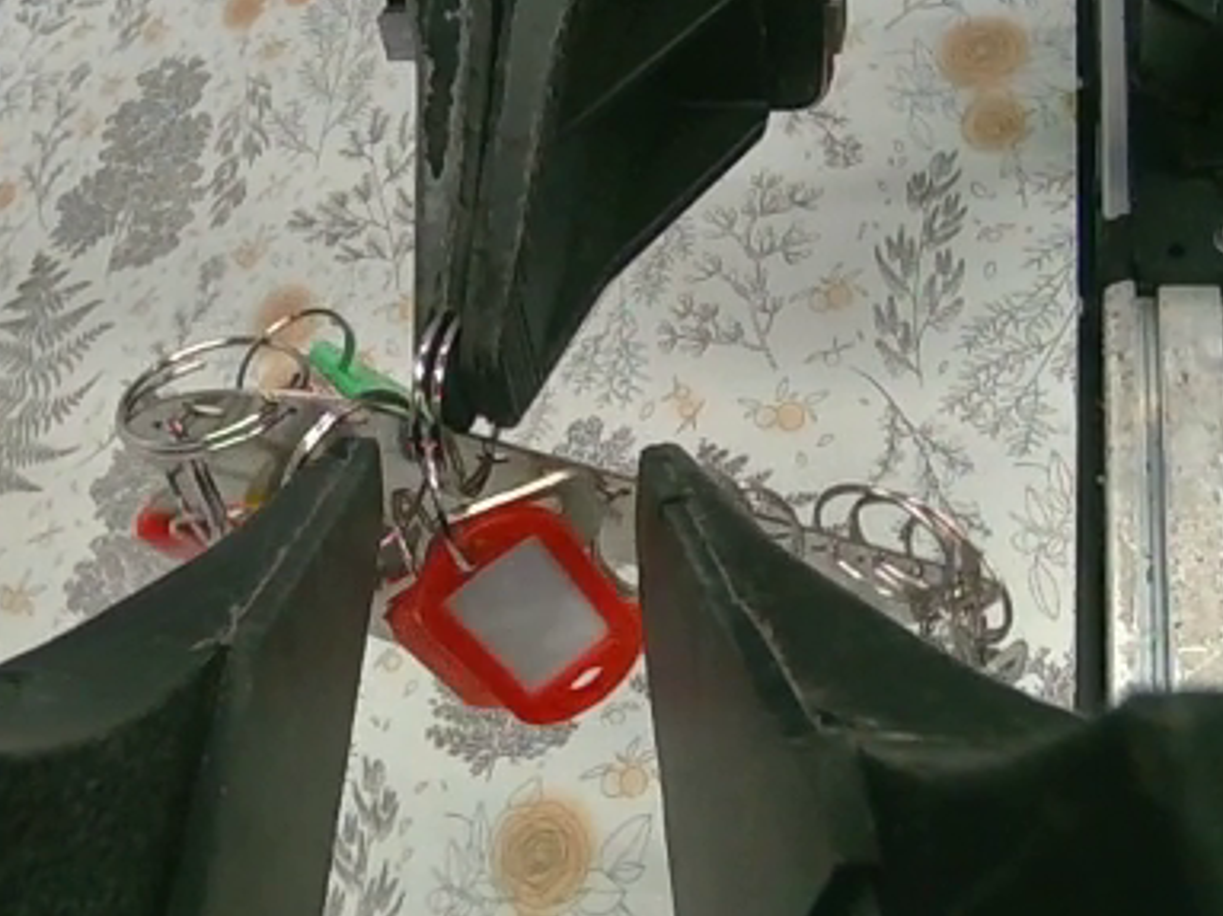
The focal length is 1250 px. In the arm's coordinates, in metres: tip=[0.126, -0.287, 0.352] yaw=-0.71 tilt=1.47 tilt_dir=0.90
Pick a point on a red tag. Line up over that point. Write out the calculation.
Red tag: pixel (531, 630)
Where the gripper would land: (507, 488)
Gap right in the image ≈ -0.002 m
Gap up in the image ≈ -0.013 m
Image right, in the arm's axes = (cos(yaw), sin(yaw)) = (cos(-0.71), sin(-0.71)) = (0.758, -0.652)
Image up, in the arm's axes = (-sin(yaw), cos(yaw)) = (0.652, 0.758)
Move = gap right × image right + gap up × image up = -0.002 × (0.758, -0.652) + (-0.013) × (0.652, 0.758) = (-0.010, -0.009) m
Goal = tip + move = (0.126, -0.287) + (-0.010, -0.009) = (0.116, -0.296) m
Distance to move = √((-0.010)² + (-0.009)²) = 0.013 m
Lined up before the move (within 0.02 m)? 0.013 < 0.02, so yes
